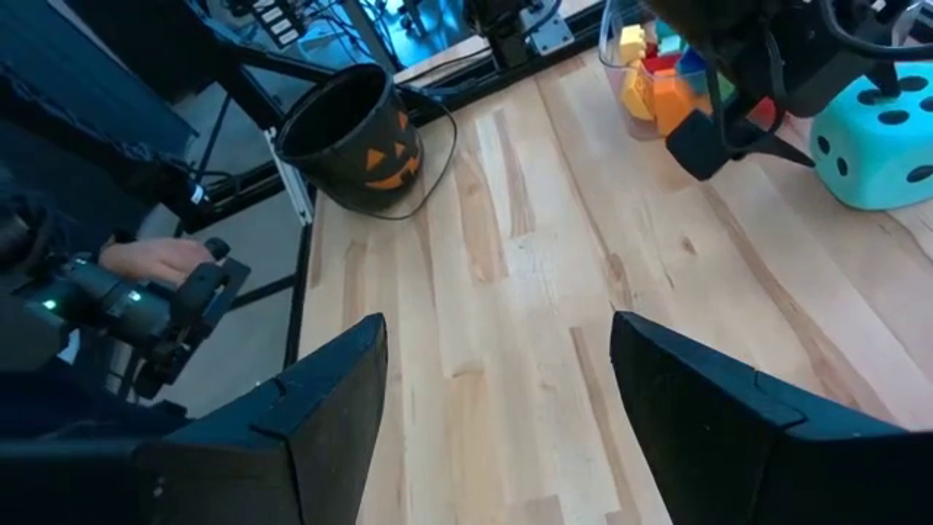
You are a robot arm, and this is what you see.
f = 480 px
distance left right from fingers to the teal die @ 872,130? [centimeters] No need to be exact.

Right by 29 centimeters.

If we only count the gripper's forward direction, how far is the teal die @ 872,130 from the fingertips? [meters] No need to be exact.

About 0.26 meters.

